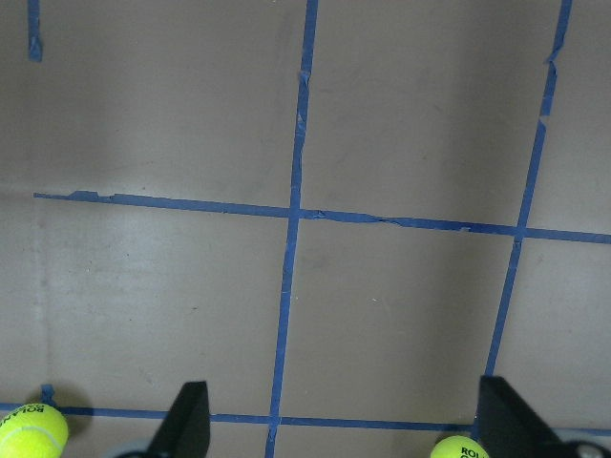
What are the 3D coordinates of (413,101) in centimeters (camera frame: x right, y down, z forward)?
(9.9, -12.0, 42.4)

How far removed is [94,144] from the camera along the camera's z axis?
41.5 cm

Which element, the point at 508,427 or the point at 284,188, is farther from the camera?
the point at 284,188

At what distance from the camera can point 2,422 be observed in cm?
43.4

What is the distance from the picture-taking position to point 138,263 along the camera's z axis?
44.5cm

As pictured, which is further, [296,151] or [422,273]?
[422,273]

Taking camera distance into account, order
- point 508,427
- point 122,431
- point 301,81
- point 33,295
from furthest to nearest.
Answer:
1. point 122,431
2. point 33,295
3. point 301,81
4. point 508,427

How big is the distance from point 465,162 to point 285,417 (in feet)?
1.116

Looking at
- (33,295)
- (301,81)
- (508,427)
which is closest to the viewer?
(508,427)

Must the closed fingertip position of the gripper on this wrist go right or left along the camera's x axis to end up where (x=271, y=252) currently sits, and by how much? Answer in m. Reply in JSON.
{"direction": "left", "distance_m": 0.051}

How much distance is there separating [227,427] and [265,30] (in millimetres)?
422

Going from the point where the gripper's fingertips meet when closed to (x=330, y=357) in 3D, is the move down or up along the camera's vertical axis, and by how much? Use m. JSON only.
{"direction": "down", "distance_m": 0.084}

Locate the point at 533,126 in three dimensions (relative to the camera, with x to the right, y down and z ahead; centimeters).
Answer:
(22.1, -9.9, 43.8)

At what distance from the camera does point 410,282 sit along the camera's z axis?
0.470 metres

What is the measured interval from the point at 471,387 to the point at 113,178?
448 mm

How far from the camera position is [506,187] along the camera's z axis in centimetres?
45.1

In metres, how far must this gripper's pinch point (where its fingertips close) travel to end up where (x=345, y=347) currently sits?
0.333

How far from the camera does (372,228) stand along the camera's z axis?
452 millimetres

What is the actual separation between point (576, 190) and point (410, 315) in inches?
8.50

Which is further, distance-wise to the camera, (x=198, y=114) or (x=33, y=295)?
(x=33, y=295)

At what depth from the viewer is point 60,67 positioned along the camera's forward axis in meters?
0.397

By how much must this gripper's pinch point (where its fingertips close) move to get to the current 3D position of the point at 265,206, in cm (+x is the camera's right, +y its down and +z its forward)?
(-5.6, -7.9, 28.0)

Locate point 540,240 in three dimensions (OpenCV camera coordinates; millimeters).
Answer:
(244, 16, 468)

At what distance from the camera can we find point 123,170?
1.385ft

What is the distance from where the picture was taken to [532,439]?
0.362 ft

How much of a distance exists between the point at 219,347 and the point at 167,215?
0.153 metres

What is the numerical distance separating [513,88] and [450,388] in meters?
0.332
